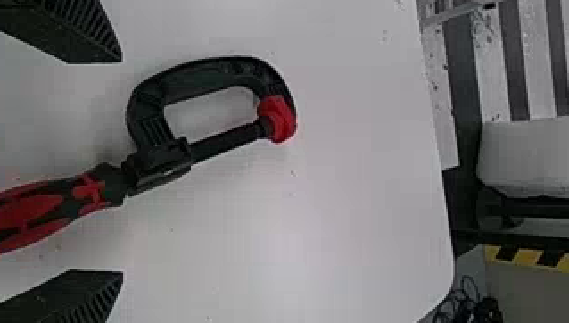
(1) Depth to the clamp at (x=214, y=68), please.
Solution: approx. 242 millimeters
(2) What is the direct line distance between the point at (x=66, y=200) and the clamp at (x=214, y=68)?
Solution: approx. 119 millimeters
(3) Estimate the camera's range to the point at (x=384, y=81).
Solution: approx. 380 millimeters
(4) Pick the farther one: the point at (x=346, y=86) or the point at (x=66, y=200).
Solution: the point at (x=346, y=86)
